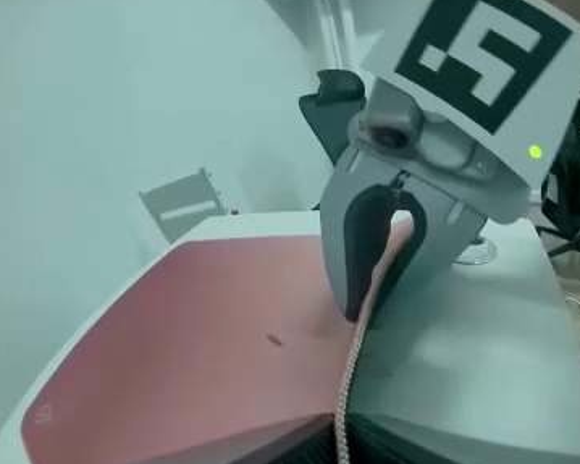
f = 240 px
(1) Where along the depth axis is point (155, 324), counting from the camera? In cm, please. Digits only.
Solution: 22.5
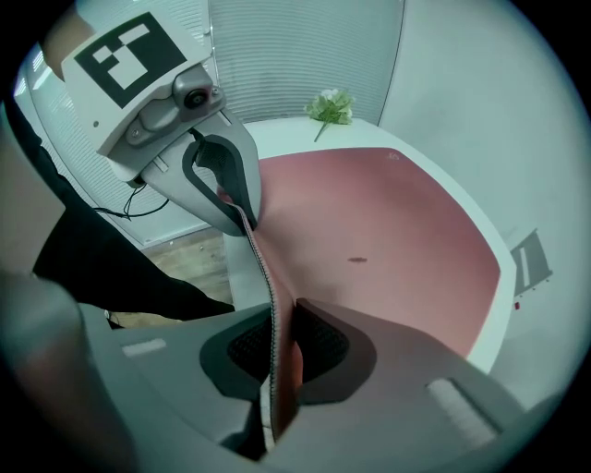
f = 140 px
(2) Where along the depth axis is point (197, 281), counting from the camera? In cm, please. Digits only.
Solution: 80.1
